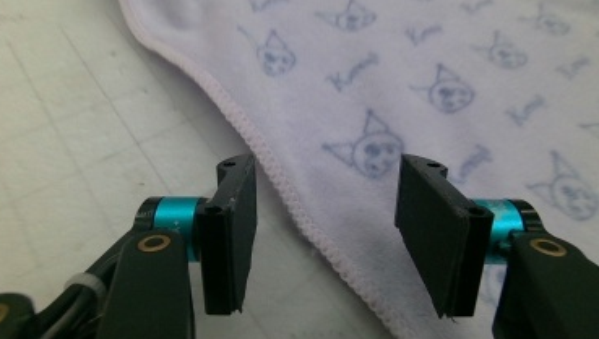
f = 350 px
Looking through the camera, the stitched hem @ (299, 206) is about 10.7 centimetres away.
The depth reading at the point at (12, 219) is 10.2 centimetres.
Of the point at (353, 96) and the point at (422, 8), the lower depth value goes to the point at (353, 96).
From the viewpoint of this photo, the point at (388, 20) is 18.1 centimetres away.
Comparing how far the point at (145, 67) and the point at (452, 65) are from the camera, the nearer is the point at (145, 67).
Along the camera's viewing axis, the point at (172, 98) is 13.5 centimetres out.
